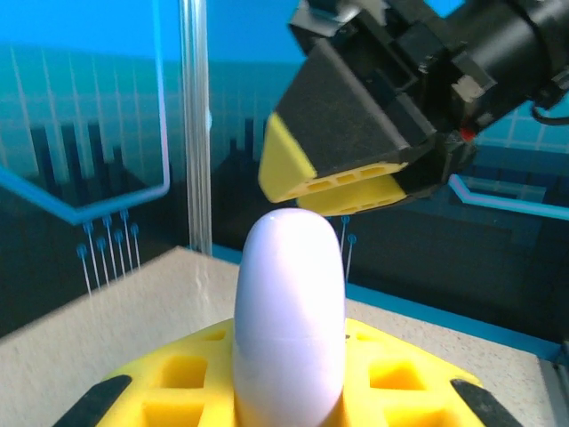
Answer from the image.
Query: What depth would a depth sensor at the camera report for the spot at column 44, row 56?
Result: approx. 48.2 centimeters
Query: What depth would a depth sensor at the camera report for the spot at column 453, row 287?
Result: approx. 61.2 centimeters
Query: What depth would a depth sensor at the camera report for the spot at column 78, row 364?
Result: approx. 46.3 centimeters
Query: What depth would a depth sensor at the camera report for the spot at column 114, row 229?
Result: approx. 63.7 centimeters
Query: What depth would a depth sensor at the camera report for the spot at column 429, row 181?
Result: approx. 19.5 centimeters
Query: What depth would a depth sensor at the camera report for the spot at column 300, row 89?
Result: approx. 14.2 centimeters
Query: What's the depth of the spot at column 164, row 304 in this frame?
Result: approx. 59.7 centimeters
